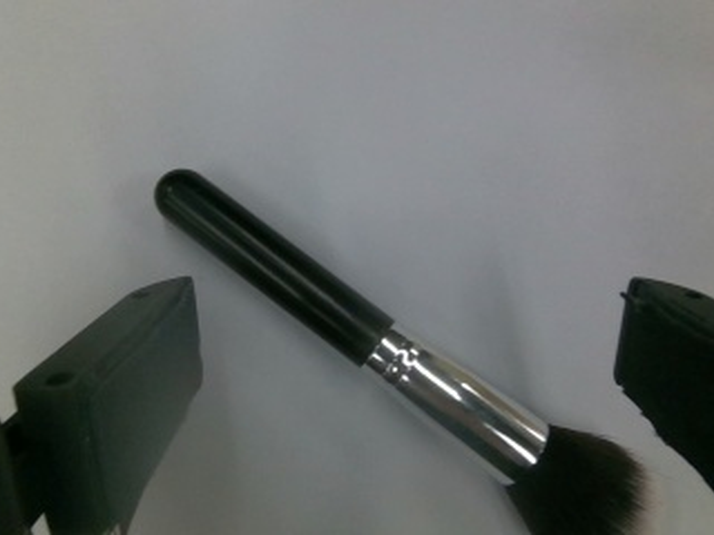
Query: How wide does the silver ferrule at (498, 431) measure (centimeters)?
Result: 1.7
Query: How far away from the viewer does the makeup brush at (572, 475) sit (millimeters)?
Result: 124
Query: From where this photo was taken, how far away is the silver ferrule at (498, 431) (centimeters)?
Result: 12.9
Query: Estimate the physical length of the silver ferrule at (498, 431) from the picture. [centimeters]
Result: 5.1
